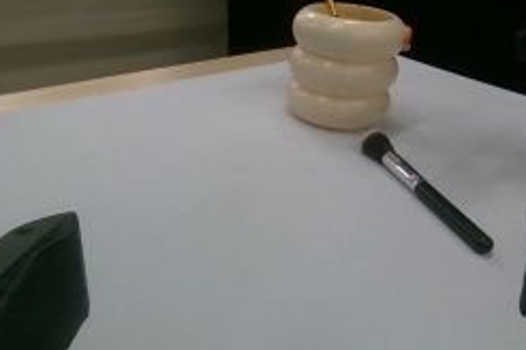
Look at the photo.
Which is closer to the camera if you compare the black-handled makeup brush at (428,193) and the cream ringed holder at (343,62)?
the black-handled makeup brush
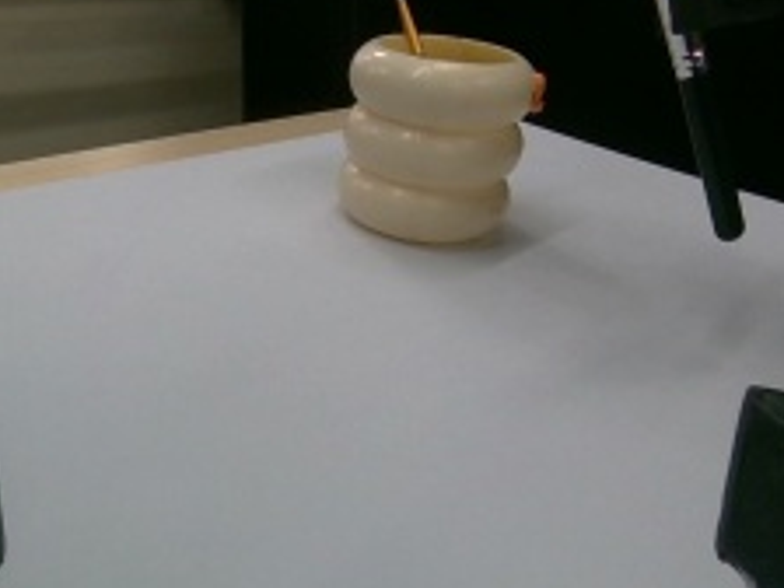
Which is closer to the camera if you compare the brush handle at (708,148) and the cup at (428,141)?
the brush handle
